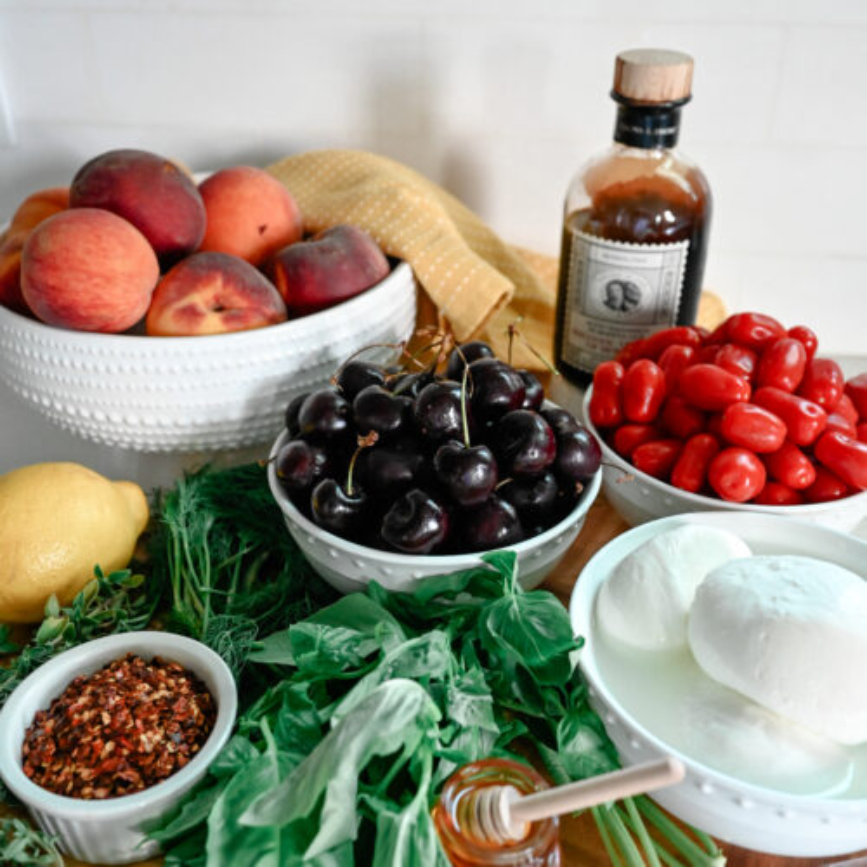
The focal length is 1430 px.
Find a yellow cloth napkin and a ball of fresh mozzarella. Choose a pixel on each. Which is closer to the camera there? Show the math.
Yellow cloth napkin: at (430, 245), depth ≈ 70.9 cm
Ball of fresh mozzarella: at (663, 585), depth ≈ 53.5 cm
Compare the depths: 53.5 < 70.9
Answer: ball of fresh mozzarella
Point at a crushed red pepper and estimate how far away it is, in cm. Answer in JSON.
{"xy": [118, 729], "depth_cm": 51.1}
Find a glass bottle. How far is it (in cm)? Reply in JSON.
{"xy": [632, 222], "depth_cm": 69.2}
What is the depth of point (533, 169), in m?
0.856
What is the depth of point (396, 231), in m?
0.712
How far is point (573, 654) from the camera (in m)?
0.521
